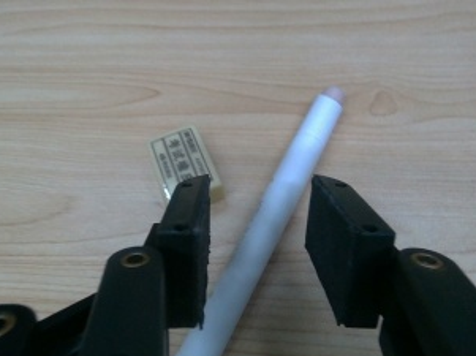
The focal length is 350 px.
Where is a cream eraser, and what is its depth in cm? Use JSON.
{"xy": [182, 162], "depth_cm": 13.3}
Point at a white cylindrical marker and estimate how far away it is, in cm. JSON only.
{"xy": [200, 353], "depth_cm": 10.3}
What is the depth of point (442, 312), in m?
0.055
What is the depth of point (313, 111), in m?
0.141
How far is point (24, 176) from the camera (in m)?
0.153
